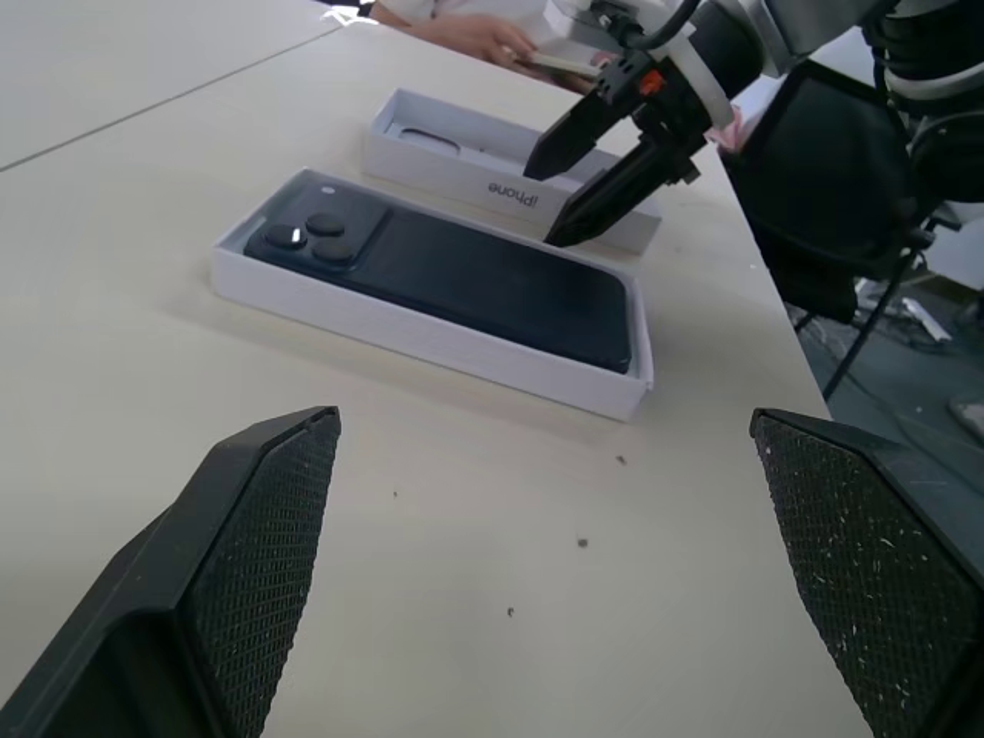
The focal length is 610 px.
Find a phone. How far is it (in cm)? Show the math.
Location: (335, 234)
Endpoints: (271, 213), (628, 327)
Apparent size = √((628 - 271)² + (327 - 213)²) = 375 px
Actual size ≈ 15.4 cm
Depth = focal length · actual size / apparent size = 610 · 15.4 / 375 = 25.1 cm
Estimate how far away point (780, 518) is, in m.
0.095
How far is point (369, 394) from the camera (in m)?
0.215
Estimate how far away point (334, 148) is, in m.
0.369
